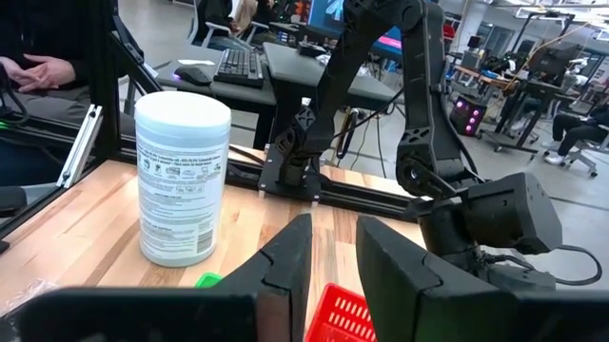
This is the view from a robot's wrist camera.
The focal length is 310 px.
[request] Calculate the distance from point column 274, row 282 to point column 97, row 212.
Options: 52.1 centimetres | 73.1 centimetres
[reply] 52.1 centimetres
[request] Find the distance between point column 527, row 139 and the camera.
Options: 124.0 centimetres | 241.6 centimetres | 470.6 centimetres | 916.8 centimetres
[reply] 470.6 centimetres
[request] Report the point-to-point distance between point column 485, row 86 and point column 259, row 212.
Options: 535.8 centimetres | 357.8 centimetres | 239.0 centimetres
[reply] 535.8 centimetres
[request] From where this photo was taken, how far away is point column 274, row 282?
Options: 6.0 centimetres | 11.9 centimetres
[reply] 6.0 centimetres
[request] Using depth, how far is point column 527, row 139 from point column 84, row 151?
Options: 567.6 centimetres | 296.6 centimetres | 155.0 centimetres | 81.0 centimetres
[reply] 567.6 centimetres
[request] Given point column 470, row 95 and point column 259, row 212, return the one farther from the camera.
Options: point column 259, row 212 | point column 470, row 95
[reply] point column 470, row 95
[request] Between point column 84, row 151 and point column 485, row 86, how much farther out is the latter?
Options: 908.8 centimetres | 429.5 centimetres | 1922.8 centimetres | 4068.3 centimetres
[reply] 429.5 centimetres
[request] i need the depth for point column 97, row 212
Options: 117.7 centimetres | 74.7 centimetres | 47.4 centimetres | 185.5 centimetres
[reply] 47.4 centimetres
